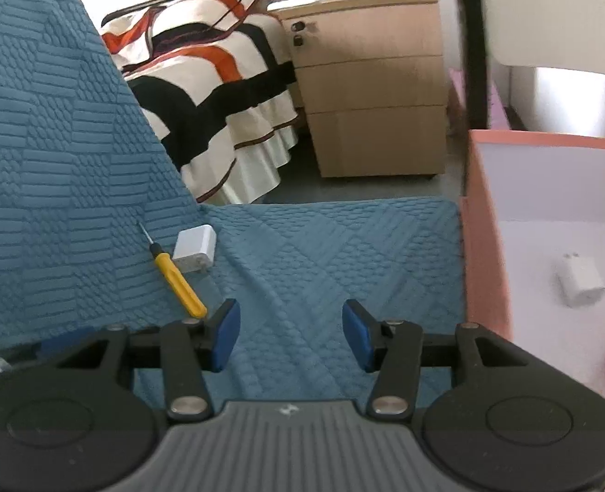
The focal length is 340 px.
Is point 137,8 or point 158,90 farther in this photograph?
point 137,8

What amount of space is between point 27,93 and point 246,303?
337mm

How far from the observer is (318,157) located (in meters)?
1.055

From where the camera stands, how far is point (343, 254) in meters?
0.385

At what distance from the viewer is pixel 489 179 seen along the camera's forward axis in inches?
12.59

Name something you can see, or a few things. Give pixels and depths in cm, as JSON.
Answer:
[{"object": "pink box", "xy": [486, 235], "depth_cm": 24.2}, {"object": "wooden drawer cabinet", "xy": [370, 87], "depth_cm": 84.0}, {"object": "striped bedspread", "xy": [211, 92], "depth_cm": 61.9}]

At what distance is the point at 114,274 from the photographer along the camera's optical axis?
1.189ft

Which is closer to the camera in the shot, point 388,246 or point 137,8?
point 388,246

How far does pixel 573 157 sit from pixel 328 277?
304 millimetres

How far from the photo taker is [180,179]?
0.463m

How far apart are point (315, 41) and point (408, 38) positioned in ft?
0.790

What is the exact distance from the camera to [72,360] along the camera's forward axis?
68 mm

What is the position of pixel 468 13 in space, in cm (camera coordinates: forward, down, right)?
(23.3, -21.0, 15.6)

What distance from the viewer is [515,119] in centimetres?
105.6

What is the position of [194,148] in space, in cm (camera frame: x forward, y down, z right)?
(54.9, -16.5, -18.5)

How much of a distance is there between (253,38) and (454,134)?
0.769 m

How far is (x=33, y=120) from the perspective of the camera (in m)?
0.256

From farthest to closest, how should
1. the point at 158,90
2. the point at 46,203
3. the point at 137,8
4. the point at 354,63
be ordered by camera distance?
the point at 137,8
the point at 354,63
the point at 158,90
the point at 46,203
